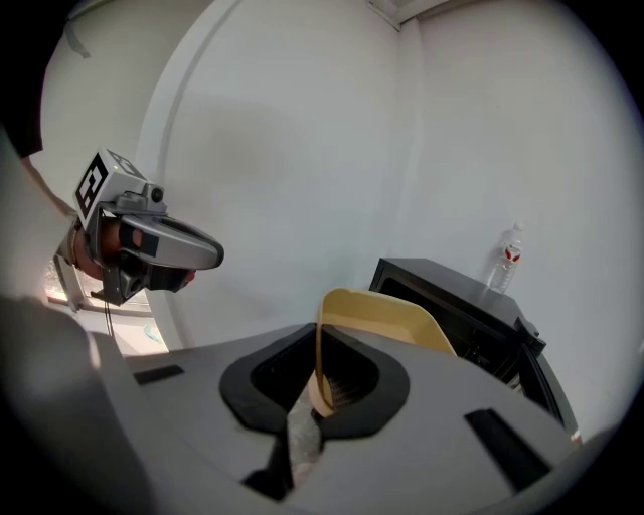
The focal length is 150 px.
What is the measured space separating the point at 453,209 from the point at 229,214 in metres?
0.840

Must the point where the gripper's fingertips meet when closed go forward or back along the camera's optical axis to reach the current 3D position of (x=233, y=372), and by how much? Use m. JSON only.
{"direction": "back", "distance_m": 0.059}

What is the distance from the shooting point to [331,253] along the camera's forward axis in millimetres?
722

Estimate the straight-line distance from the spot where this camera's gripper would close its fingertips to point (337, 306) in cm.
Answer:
5.1

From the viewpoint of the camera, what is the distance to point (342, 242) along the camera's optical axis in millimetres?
732

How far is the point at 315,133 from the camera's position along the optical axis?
495 mm

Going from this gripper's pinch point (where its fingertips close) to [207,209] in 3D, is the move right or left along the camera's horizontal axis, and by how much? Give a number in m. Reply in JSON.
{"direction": "left", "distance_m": 0.371}

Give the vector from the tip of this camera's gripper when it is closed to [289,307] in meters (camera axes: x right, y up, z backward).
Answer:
(-0.155, -0.204, -0.603)

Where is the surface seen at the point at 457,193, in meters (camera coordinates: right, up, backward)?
(0.536, 0.243, -0.464)

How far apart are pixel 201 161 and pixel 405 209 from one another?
0.832 metres

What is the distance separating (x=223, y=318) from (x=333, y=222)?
64.3cm

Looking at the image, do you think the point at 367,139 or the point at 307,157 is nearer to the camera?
the point at 307,157

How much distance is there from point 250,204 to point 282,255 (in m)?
0.234

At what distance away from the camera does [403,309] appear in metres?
0.161

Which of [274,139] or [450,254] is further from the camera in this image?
[450,254]

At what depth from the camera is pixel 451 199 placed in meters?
0.488

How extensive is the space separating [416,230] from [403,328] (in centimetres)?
60.4

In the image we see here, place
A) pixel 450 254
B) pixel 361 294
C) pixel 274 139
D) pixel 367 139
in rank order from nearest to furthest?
1. pixel 361 294
2. pixel 274 139
3. pixel 450 254
4. pixel 367 139

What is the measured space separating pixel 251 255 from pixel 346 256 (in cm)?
45.7

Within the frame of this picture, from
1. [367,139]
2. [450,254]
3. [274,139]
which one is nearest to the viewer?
[274,139]

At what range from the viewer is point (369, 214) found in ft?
2.484

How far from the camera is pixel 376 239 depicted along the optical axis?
761 mm

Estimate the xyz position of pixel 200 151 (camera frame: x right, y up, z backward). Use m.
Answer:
(-0.384, 0.325, -0.347)

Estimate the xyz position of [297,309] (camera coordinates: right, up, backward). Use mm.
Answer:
(-127, -277, -737)

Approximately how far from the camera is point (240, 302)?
0.582 m

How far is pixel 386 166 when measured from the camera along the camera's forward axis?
27.28 inches
